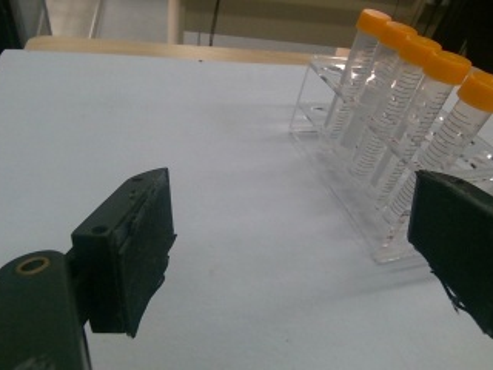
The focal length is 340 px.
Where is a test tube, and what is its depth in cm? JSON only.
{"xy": [419, 47], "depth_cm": 18.1}
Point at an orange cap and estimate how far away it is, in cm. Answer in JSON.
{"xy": [484, 91], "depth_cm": 15.0}
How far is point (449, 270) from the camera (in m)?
0.085
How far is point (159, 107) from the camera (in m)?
0.312
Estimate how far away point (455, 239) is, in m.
0.083
